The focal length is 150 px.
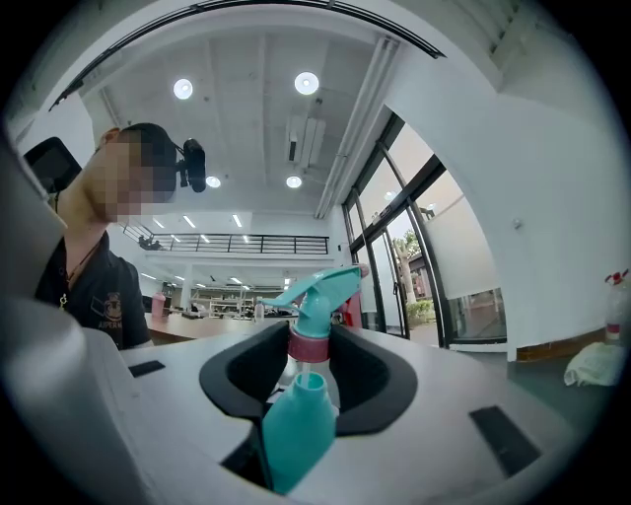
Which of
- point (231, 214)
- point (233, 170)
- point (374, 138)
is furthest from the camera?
point (231, 214)

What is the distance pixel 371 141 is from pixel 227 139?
11.856 ft

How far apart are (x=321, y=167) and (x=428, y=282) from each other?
398.4 cm

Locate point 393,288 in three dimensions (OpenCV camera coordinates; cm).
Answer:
(168.4, 77.9, 277.6)

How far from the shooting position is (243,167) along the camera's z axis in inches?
152.45

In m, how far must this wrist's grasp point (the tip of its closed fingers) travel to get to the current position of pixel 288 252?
4.69

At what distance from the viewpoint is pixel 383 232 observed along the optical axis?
3108mm

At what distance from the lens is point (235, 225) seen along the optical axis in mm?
4944

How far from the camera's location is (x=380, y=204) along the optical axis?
313.0 cm

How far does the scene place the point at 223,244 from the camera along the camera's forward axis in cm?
460.7

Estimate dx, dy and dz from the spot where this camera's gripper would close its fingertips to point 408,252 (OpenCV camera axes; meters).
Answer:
(1.782, -0.024, 2.339)

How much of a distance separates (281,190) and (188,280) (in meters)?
4.40

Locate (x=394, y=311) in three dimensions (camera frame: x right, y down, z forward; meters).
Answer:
(1.735, 1.266, 2.746)

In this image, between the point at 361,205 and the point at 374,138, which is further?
the point at 361,205

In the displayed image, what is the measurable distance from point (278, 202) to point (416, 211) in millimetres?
4397

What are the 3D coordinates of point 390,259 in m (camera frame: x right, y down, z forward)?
(1.644, 0.196, 2.872)

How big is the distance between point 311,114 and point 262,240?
383.1 cm

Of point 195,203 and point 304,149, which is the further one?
point 195,203

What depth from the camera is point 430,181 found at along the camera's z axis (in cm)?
177.6

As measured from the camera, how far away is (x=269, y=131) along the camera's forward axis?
3.10 metres

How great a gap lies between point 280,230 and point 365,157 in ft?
11.25

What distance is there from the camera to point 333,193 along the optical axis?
4450 mm

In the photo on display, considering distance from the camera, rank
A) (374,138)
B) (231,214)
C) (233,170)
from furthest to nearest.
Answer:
(231,214) → (233,170) → (374,138)

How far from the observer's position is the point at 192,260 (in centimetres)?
416.9

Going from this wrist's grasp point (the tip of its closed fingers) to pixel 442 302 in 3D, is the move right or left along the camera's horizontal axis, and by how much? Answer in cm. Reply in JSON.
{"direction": "right", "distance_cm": 184.1}

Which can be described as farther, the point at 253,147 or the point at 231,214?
the point at 231,214

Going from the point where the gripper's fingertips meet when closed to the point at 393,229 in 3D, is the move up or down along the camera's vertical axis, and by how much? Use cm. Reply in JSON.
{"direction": "up", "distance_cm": 48.2}
